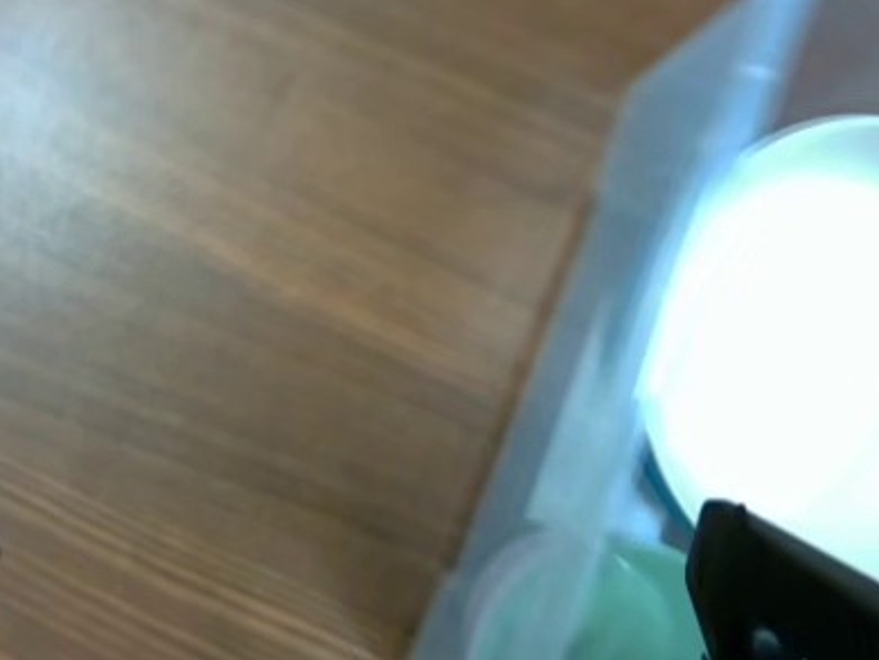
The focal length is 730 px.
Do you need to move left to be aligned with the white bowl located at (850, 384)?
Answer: no
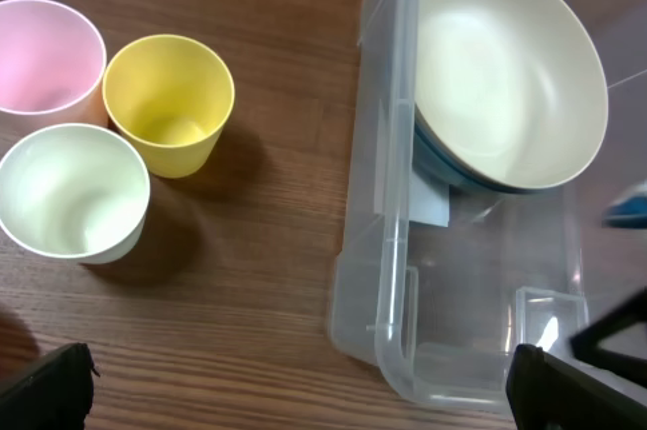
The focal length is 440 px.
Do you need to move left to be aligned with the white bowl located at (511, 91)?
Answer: no
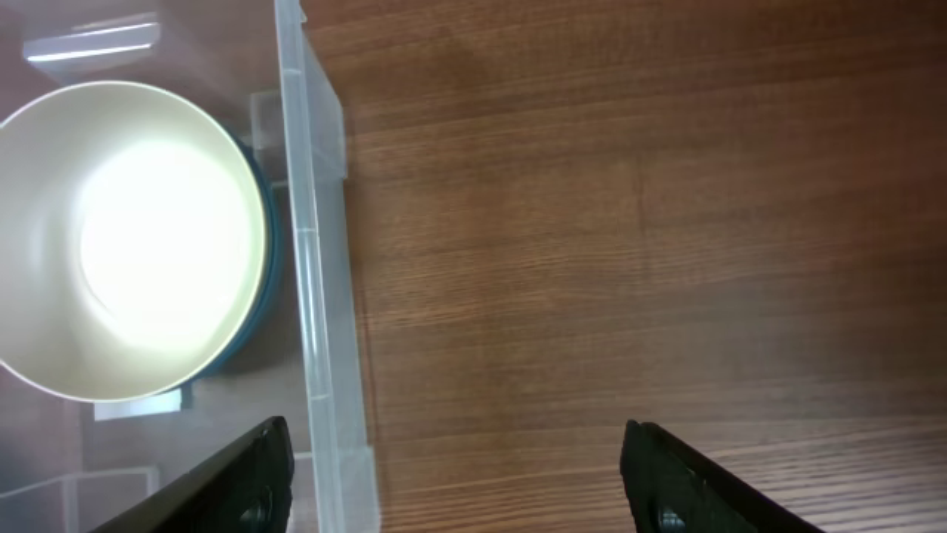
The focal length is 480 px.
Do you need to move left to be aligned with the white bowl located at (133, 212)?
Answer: yes
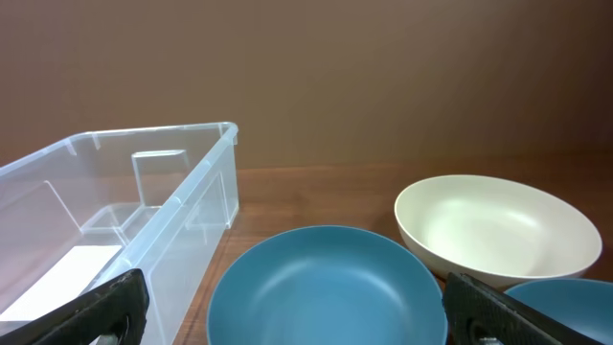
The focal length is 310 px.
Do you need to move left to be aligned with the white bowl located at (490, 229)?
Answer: no
